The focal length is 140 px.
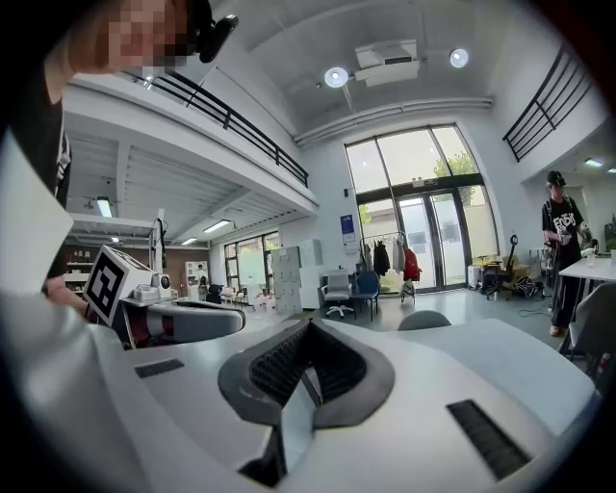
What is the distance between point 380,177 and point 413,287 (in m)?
2.881

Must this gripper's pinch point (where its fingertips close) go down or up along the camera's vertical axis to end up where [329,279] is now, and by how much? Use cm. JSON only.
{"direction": "down", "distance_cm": 63.2}

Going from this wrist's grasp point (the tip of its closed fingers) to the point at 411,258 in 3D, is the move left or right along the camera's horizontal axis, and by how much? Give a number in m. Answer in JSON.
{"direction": "right", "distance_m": 2.146}

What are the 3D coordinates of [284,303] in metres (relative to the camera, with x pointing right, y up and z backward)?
(-0.700, -1.514, -3.760)

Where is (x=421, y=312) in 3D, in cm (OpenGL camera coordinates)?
(59.5, -34.6, -63.1)

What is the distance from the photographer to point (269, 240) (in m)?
4.818

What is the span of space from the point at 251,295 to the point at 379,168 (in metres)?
5.468

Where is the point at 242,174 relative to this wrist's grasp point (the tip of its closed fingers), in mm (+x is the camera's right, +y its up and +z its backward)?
(-957, 1091, -1711)

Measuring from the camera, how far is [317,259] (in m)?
3.600

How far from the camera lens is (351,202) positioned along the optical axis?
3.511 meters

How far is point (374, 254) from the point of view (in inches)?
125.06

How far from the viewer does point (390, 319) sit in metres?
2.188

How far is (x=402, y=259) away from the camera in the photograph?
269.8 cm

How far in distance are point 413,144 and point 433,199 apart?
1722mm

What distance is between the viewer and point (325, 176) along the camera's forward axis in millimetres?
3831

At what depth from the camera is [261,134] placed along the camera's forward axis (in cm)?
249.1

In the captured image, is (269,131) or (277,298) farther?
(277,298)

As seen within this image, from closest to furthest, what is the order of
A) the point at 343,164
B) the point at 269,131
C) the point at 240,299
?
the point at 269,131 → the point at 343,164 → the point at 240,299

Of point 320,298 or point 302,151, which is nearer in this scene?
point 320,298

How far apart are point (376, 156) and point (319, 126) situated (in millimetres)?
1912

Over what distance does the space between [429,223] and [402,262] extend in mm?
1386

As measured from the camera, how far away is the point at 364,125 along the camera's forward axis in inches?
133.14

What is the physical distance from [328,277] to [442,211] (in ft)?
10.744

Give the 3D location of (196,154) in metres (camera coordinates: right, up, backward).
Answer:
(-1.287, 1.063, -1.229)

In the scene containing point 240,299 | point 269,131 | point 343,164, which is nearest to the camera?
point 269,131

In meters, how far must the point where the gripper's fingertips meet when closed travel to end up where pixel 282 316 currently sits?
3.742
